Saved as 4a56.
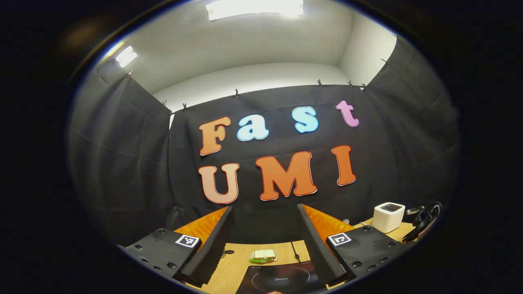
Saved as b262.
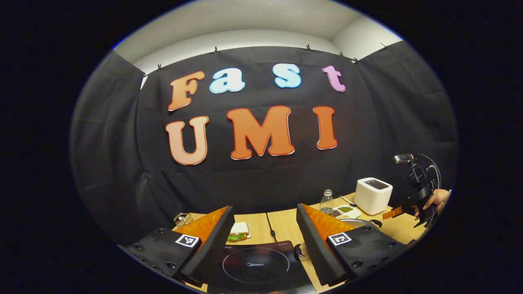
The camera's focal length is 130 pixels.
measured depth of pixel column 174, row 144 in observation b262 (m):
0.67
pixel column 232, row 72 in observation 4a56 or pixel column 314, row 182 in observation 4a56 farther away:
pixel column 232, row 72 in observation 4a56
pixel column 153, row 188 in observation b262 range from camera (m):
0.62
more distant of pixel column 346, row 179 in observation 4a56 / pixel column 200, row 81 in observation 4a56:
pixel column 200, row 81 in observation 4a56
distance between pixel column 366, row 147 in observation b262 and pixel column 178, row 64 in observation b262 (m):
1.60
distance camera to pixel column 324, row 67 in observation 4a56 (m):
1.94
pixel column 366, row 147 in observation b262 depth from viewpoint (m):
0.71
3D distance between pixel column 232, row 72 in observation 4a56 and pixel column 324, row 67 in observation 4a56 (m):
1.82
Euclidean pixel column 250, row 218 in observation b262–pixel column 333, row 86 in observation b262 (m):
1.06
